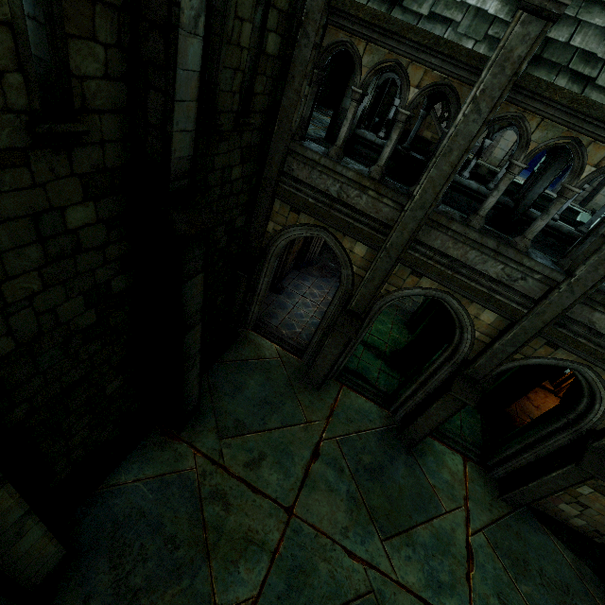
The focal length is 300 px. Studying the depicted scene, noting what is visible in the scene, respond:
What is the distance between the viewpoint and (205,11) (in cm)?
308

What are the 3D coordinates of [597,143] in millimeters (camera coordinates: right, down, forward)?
(4692, -2530, 4805)

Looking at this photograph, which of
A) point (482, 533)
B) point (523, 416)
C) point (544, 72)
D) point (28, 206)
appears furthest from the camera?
point (523, 416)

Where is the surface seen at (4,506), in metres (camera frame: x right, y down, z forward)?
(-3.27, 2.24, 3.32)

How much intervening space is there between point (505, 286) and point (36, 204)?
24.8 feet

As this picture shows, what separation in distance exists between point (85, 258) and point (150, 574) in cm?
550

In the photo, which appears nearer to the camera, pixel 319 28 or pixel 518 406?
pixel 319 28

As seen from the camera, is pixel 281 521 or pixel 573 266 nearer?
pixel 573 266

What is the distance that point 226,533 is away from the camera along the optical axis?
19.8 feet

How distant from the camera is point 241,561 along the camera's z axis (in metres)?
5.80

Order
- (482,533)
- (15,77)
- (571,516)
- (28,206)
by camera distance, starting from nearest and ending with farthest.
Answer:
(15,77), (28,206), (482,533), (571,516)

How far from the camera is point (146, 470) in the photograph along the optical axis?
251 inches

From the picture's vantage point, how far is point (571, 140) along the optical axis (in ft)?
16.1

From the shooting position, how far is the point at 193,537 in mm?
5820

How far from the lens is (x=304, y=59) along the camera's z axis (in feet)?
17.9

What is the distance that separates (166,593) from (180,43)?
7.92 metres

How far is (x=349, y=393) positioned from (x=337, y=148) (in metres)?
6.99

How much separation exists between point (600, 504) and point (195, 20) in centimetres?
1281

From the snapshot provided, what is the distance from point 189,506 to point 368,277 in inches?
243

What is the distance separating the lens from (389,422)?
9328mm

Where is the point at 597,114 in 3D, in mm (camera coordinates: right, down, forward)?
(4375, -2779, 4480)

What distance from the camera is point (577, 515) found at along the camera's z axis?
8.28m

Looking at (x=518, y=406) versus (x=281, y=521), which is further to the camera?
(x=518, y=406)
